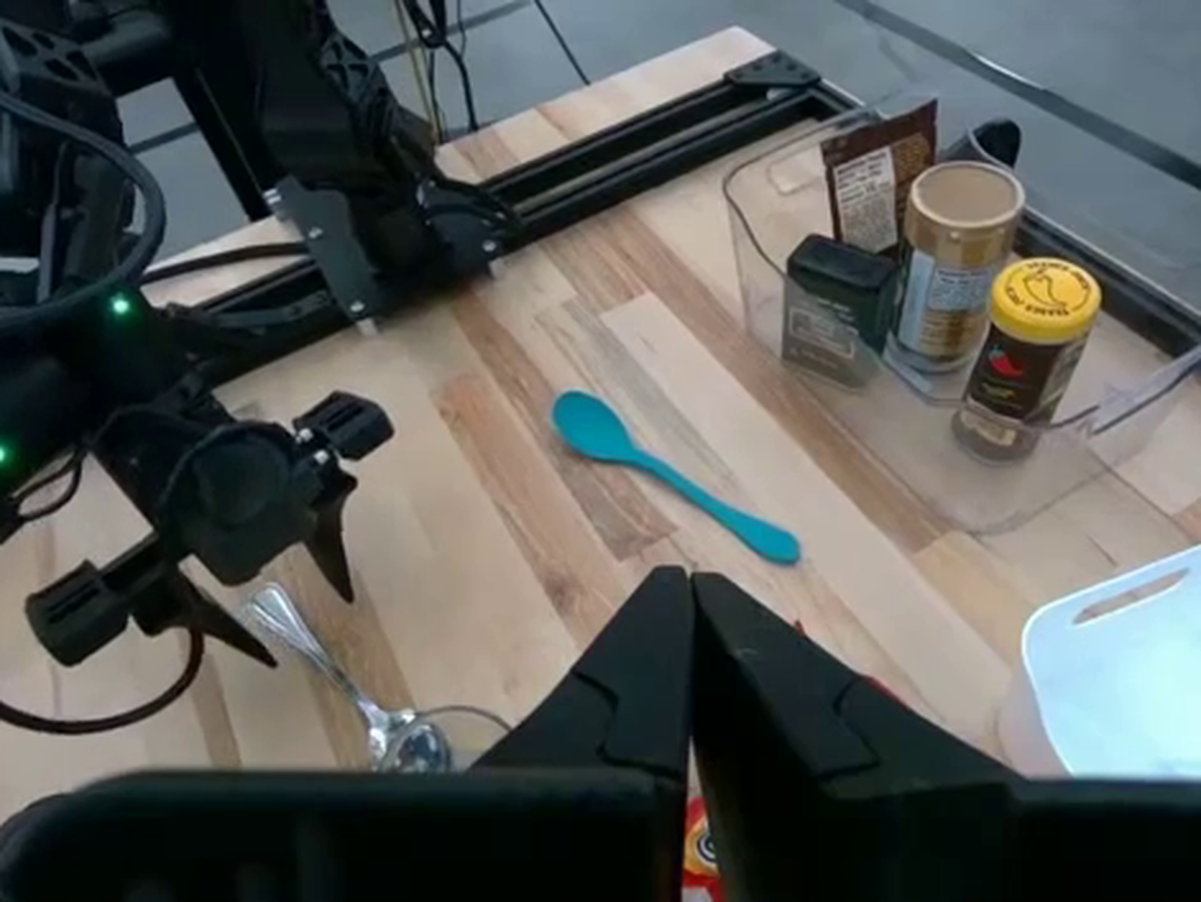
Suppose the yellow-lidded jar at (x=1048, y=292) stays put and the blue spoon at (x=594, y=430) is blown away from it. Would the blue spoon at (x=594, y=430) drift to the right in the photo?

no

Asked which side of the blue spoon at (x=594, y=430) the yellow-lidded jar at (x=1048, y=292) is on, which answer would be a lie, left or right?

left

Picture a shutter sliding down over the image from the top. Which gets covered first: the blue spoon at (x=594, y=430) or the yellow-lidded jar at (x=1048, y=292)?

the yellow-lidded jar

